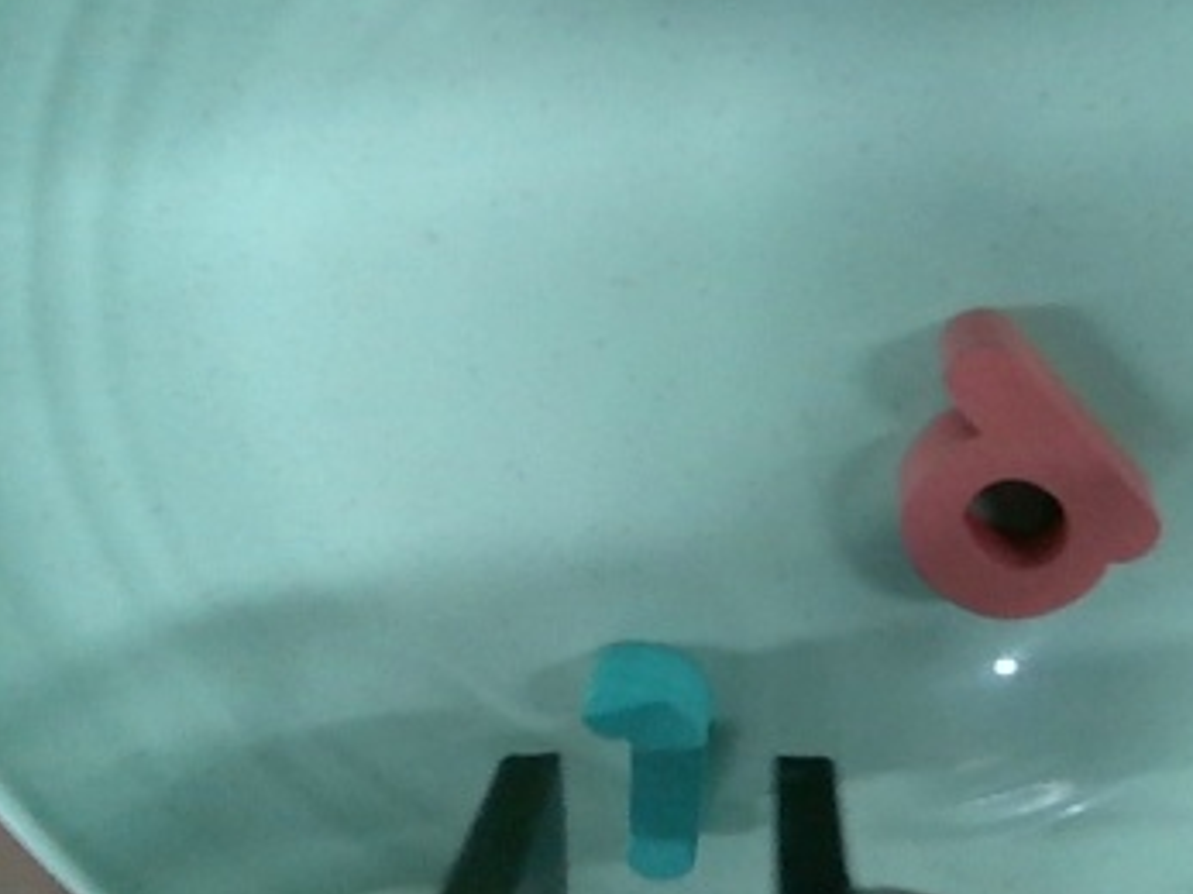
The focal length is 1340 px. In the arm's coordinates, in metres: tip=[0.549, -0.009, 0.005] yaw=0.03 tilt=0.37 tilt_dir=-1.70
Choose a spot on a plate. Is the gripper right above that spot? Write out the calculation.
Plate: at (328, 115)
Going straight down, the gripper lands at: (663, 831)
Offset right in the picture ≈ -0.030 m
Offset up in the picture ≈ 0.089 m
Picture right, in the arm's axes = (cos(yaw), sin(yaw)) = (cos(0.03), sin(0.03)) = (1.000, 0.030)
Picture up, in the arm's axes = (-sin(yaw), cos(yaw)) = (-0.030, 1.000)
Move = offset right × picture right + offset up × picture up = -0.030 × (1.000, 0.030) + 0.089 × (-0.030, 1.000) = (-0.033, 0.088) m
Goal = tip + move = (0.549, -0.009) + (-0.033, 0.088) = (0.516, 0.079) m
Length of the move = √((-0.033)² + 0.088²) = 0.094 m
Lined up (within 0.02 m)? 0.094 ≥ 0.02, so no
